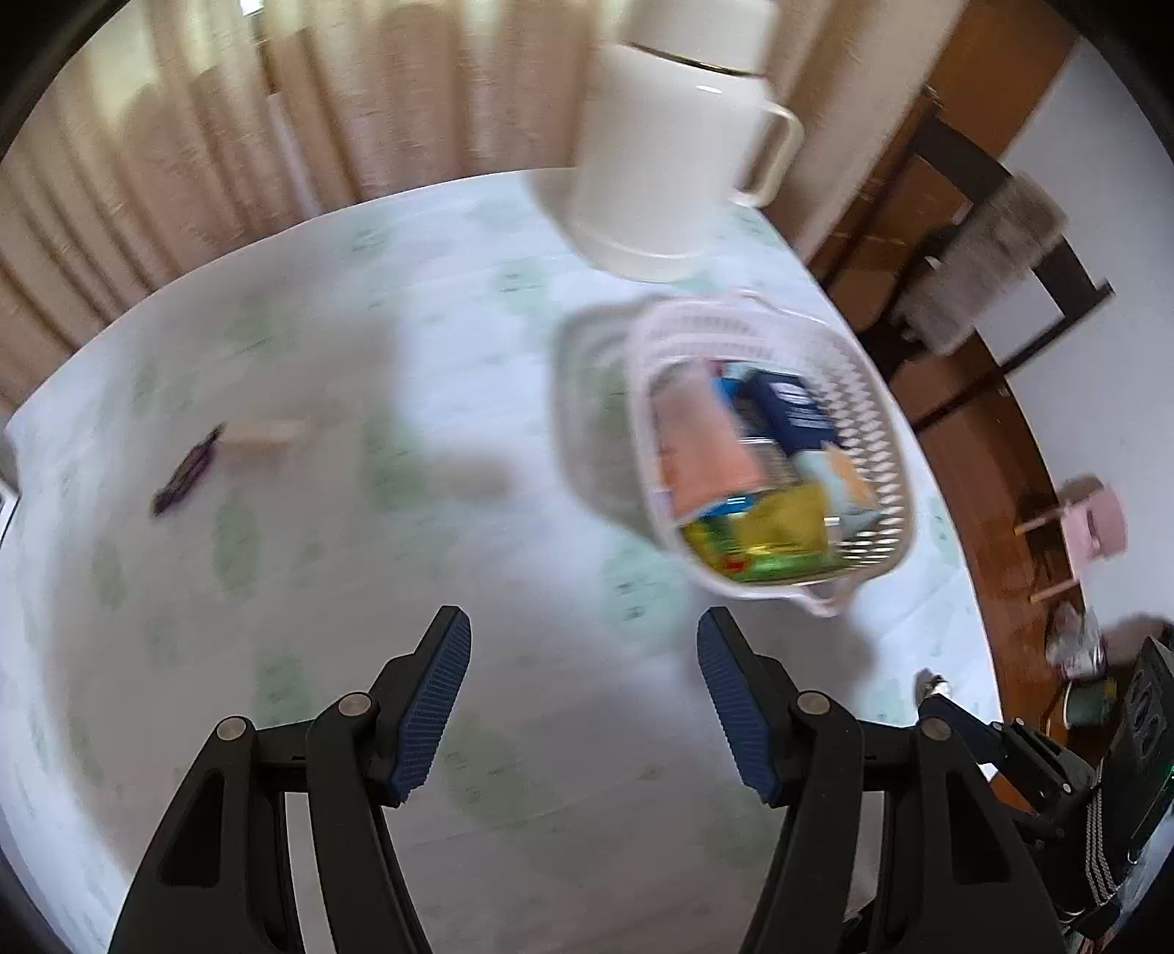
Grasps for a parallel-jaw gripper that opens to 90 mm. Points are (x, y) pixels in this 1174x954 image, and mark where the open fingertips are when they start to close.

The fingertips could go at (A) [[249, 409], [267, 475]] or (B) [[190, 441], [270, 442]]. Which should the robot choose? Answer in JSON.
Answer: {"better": "A", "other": "finger_hits_object"}

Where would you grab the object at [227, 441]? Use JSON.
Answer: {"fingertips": [[255, 470], [271, 415]]}

